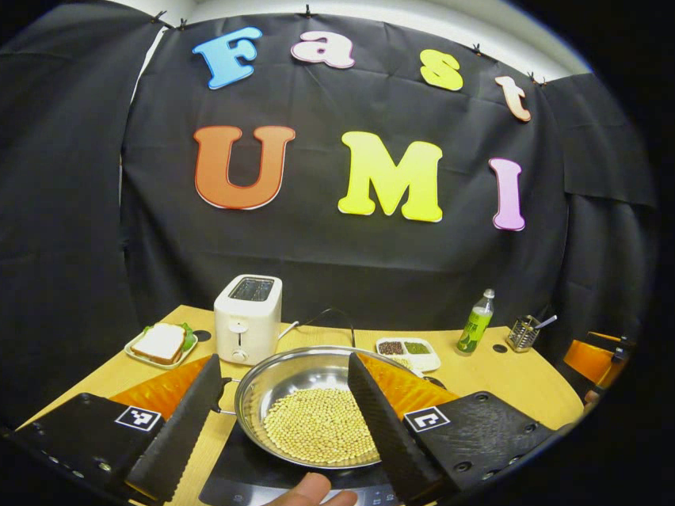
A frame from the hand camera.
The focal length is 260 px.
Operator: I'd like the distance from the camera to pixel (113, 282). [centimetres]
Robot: 56.4 centimetres
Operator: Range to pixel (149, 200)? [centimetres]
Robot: 61.3 centimetres
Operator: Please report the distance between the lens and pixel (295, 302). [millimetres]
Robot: 738 millimetres
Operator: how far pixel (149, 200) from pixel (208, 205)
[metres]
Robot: 0.213 metres
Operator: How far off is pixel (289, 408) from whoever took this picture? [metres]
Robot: 0.293 metres
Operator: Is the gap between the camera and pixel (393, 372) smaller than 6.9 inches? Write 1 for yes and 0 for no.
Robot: 1
